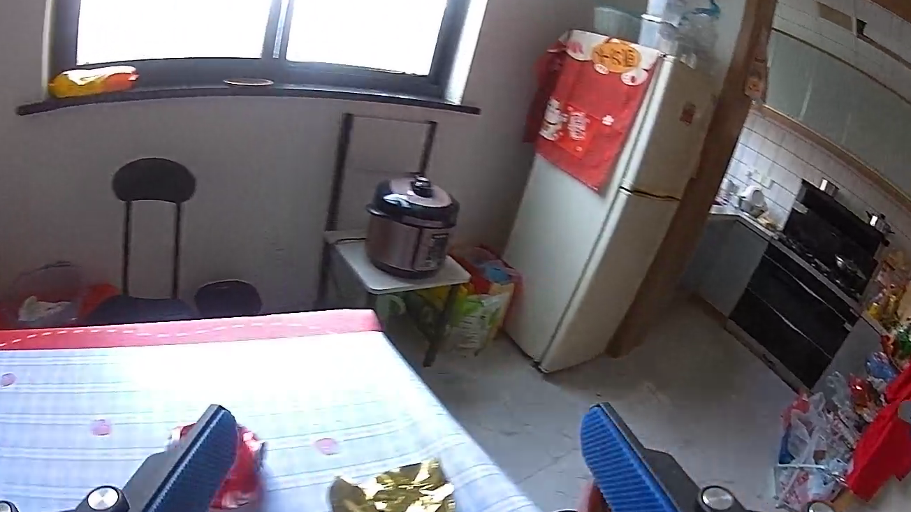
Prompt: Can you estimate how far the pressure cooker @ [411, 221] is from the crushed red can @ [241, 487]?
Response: ~97.4 centimetres

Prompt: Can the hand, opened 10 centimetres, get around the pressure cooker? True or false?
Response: False

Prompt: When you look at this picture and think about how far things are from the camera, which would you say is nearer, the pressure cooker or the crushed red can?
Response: It's the crushed red can.

